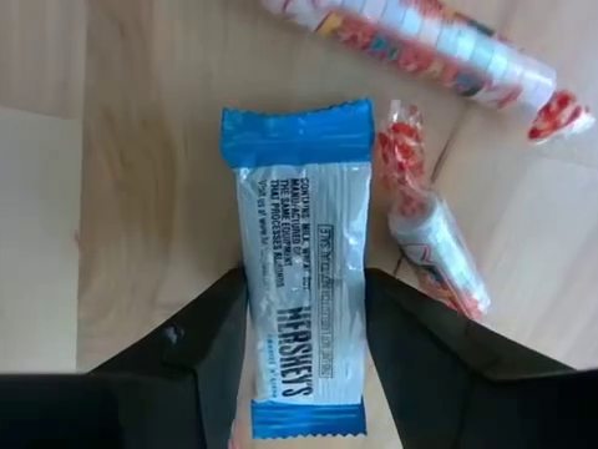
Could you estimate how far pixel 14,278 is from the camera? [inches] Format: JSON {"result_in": 3.6}
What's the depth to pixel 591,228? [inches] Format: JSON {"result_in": 4.3}
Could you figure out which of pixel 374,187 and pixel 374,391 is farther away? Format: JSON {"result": "pixel 374,391"}
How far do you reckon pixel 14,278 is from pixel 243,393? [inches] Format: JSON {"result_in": 2.6}
